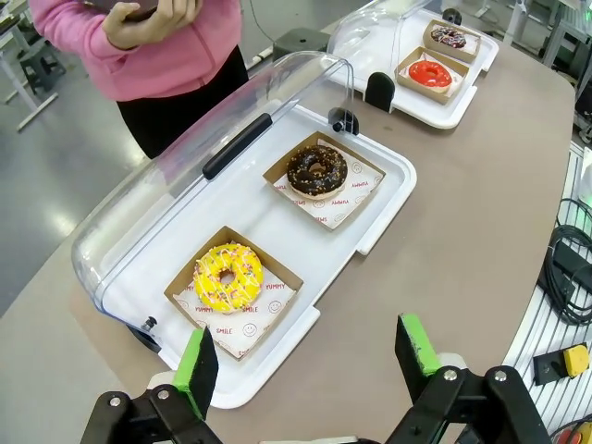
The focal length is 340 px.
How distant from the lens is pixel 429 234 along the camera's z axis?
47.7 cm

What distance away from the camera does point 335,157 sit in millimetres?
506

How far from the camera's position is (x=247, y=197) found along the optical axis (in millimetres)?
521

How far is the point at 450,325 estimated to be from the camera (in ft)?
1.346

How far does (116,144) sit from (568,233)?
2262 millimetres

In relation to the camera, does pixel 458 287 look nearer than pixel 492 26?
Yes

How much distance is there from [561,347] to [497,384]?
0.655m

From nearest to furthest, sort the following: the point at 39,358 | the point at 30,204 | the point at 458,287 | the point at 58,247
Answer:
the point at 458,287 → the point at 39,358 → the point at 58,247 → the point at 30,204

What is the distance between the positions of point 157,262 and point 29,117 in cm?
289.5

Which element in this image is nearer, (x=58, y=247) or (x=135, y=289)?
(x=135, y=289)

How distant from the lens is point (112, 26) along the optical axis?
364 mm

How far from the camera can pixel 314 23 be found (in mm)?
2330

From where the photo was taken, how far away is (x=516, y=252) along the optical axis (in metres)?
0.451

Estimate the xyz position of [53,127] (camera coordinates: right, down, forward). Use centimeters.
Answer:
(-191.6, -78.4, 207.5)

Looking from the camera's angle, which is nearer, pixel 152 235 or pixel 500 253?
pixel 152 235

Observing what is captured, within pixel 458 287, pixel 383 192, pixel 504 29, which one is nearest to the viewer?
pixel 458 287

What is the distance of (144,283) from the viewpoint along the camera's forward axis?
0.463m

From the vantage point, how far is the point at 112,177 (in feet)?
5.756

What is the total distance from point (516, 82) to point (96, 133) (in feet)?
7.682

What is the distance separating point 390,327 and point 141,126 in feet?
2.433

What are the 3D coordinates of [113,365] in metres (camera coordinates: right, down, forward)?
(-0.267, 0.204, 0.411)

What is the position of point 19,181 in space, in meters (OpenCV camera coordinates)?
(-2.011, -0.326, 1.834)

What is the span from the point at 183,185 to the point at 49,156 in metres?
2.349
